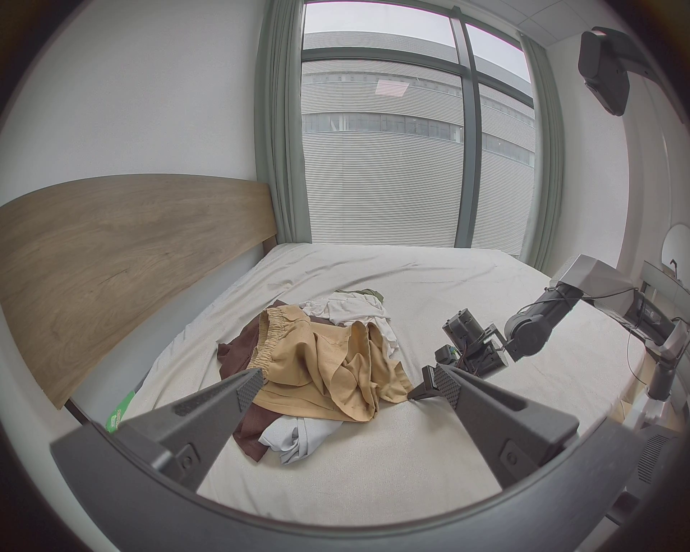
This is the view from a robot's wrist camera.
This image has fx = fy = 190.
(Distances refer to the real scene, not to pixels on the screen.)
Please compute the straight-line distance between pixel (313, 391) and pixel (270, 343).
around 11.4 cm
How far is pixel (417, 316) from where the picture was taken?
around 58.0 cm
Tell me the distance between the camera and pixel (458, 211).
around 145.8 cm
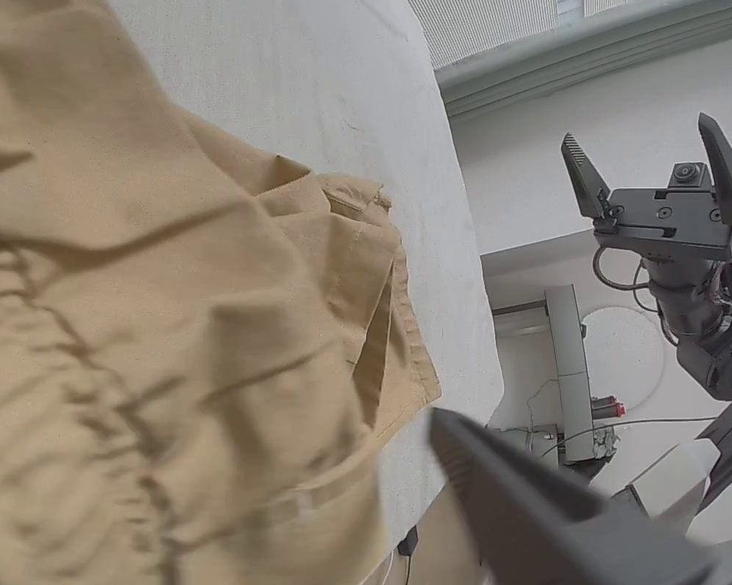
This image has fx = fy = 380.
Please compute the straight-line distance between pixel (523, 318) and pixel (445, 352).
around 209.5 cm
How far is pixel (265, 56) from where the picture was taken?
around 26.3 cm
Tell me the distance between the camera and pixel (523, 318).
around 247.1 cm
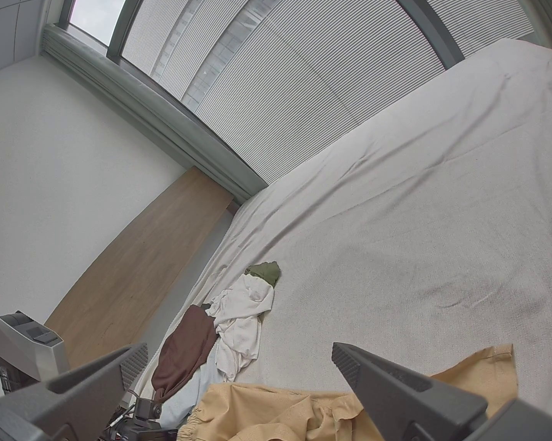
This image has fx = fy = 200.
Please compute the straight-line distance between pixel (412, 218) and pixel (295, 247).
around 30.9 cm
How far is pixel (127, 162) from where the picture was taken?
around 107.5 cm
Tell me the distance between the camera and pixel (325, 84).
around 100.0 cm
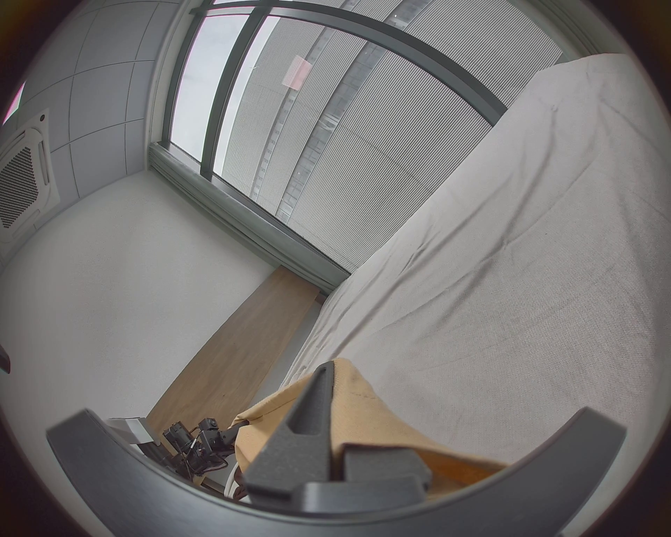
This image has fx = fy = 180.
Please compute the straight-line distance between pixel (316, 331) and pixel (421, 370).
around 84.6 cm
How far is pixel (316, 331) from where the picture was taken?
around 103.0 cm
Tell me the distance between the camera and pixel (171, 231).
around 115.5 cm
